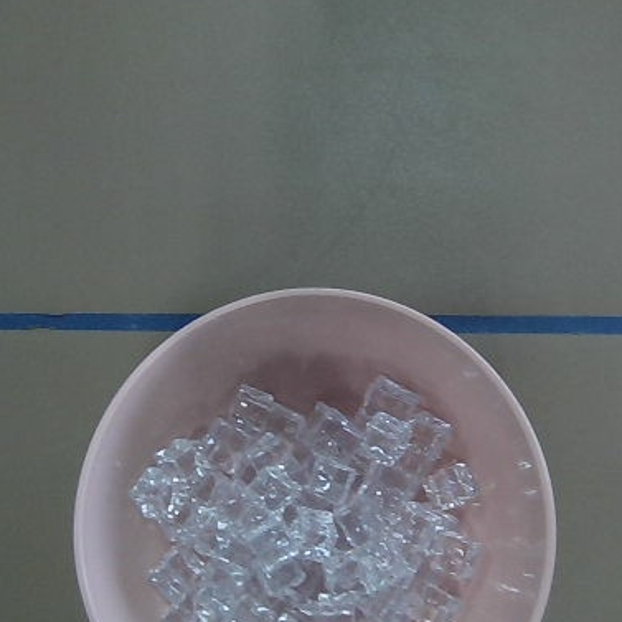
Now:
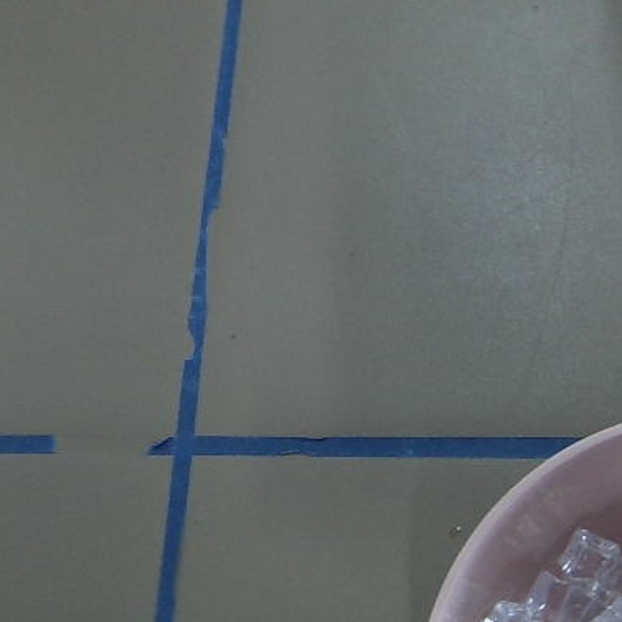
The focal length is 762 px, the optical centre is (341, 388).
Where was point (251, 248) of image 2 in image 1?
[3, 145]
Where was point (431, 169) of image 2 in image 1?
[162, 79]
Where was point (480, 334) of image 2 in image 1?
[196, 228]
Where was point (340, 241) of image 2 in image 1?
[82, 142]
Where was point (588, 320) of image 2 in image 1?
[282, 219]
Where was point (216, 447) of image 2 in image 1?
out of view
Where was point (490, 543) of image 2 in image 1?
[143, 391]
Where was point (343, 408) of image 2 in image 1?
[81, 289]
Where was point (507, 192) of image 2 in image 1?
[225, 103]
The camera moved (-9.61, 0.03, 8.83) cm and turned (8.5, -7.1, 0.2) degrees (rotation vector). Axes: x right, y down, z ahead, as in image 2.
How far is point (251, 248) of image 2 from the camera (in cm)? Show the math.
Match in image 1: (3, 145)
Lens distortion: small
With the camera's turn undone = (3, 145) rotated by (-8.5, 7.1, -0.2) degrees = (119, 274)
Disparity in x = 119 - 251 = -132 px
Pixels from centre = 119 - 341 = -222 px
Depth = (focal length * move right - pixels from centre * move ahead) / disparity = (762 * (-9.61) - (-222) * 8.83) / (-132) = (-7322.82 - (-1960.26)) / (-132) = -5362.56 / (-132) = 40.6 cm
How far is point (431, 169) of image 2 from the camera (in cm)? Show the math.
Match in image 1: (162, 79)
Lens distortion: small
With the camera's turn undone = (162, 79) rotated by (-8.5, 7.1, -0.2) degrees = (265, 209)
Disparity in x = 265 - 431 = -166 px
Pixels from centre = 265 - 341 = -76 px
Depth = (focal length * move right - pixels from centre * move ahead) / disparity = (762 * (-9.61) - (-76) * 8.83) / (-166) = (-7322.82 - (-671.08)) / (-166) = -6651.74 / (-166) = 40.1 cm
